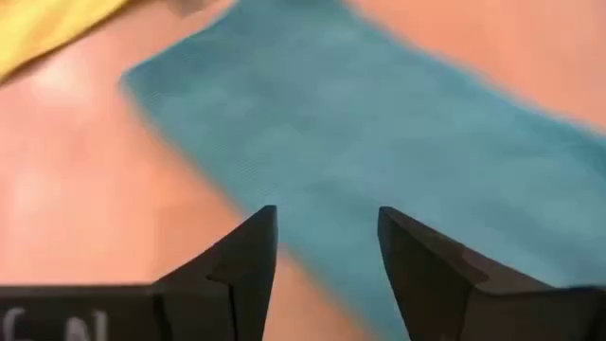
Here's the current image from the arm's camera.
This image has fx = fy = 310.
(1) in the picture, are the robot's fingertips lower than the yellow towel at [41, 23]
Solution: Yes
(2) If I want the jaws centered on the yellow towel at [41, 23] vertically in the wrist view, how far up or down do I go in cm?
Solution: Up by 8.0 cm
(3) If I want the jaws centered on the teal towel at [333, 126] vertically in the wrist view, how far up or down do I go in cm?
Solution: Up by 1.9 cm
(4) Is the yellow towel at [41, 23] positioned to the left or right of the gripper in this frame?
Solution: Left
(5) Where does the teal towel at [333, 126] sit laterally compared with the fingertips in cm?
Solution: Right by 0.6 cm
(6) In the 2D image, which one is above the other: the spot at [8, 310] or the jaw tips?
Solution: The jaw tips
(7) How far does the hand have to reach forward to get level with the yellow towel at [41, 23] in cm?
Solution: 15.6 cm
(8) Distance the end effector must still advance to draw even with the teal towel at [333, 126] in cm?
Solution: 7.6 cm
